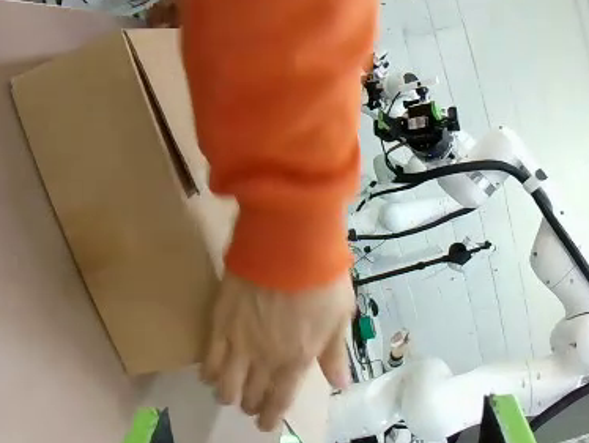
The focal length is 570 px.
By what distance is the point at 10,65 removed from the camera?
379 mm

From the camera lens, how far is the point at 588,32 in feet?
9.675

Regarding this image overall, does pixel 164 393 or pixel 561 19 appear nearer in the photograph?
pixel 164 393

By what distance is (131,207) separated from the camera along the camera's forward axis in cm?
37.7

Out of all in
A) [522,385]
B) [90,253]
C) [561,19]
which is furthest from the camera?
[561,19]

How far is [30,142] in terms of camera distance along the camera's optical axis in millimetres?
376

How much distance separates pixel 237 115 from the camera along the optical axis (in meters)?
0.310

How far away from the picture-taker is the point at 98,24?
53.8 centimetres

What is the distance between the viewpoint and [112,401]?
1.313 ft

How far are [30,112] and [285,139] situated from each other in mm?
193

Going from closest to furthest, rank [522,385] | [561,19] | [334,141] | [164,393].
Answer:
1. [334,141]
2. [164,393]
3. [522,385]
4. [561,19]

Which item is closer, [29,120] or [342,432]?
[29,120]

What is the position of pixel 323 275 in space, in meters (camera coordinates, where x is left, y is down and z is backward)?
(-0.018, 0.033, -0.349)

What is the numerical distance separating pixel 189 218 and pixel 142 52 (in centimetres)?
11.7

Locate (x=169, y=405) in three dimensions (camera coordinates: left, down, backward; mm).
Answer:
(111, 164, -484)

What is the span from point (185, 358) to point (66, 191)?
0.149 meters

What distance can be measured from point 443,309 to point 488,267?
1.349 feet

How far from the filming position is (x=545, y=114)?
3.122 m

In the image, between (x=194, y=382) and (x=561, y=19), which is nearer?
(x=194, y=382)

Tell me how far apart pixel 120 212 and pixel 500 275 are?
136.45 inches

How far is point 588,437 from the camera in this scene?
347.5 cm

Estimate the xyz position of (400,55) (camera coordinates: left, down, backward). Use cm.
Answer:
(-60.3, -93.9, -312.1)

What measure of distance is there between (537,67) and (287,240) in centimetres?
320.0
